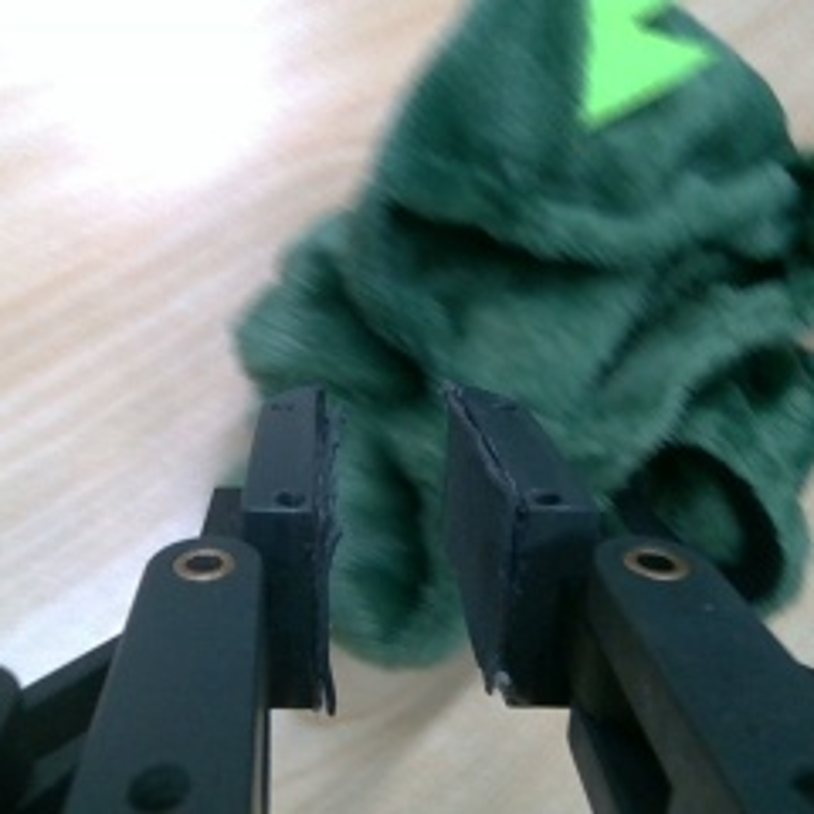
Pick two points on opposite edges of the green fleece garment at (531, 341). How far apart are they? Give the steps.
True size: about 12.2 cm
Edges: (351, 208), (809, 548)
Apparent size = sqrt((809 - 351)^2 + (548 - 208)^2) = 570 px
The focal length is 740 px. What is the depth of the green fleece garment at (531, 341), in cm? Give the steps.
Depth = focal length * true size / apparent size = 740 * 12.2 / 570 = 15.8 cm
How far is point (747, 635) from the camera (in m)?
0.060
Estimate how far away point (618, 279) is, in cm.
14.8
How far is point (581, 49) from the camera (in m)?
0.138
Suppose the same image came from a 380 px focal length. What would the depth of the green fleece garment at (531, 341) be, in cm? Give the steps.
Depth = focal length * true size / apparent size = 380 * 12.2 / 570 = 8.1 cm
